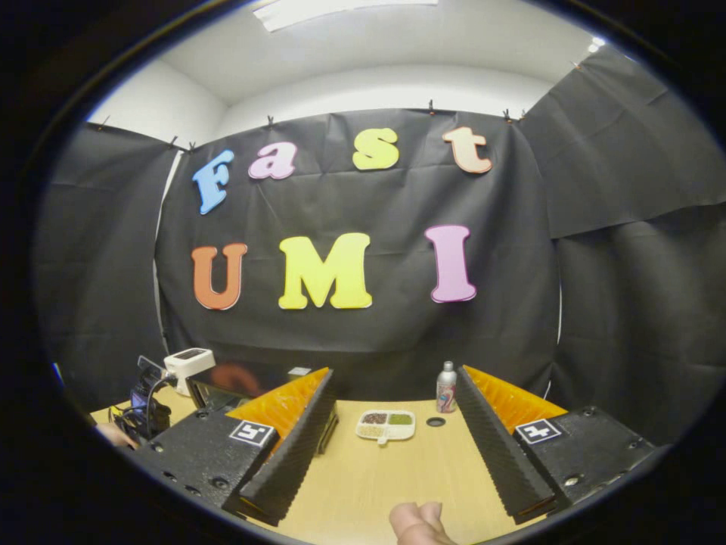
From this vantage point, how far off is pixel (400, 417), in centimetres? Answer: 60.4 cm
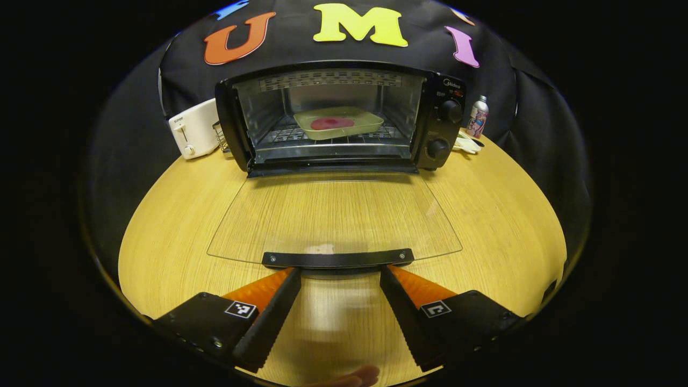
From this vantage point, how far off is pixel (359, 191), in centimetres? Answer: 23.6 cm
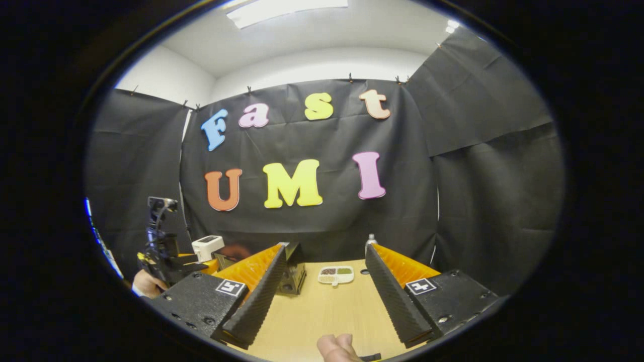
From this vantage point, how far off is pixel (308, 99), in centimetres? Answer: 111.1 cm
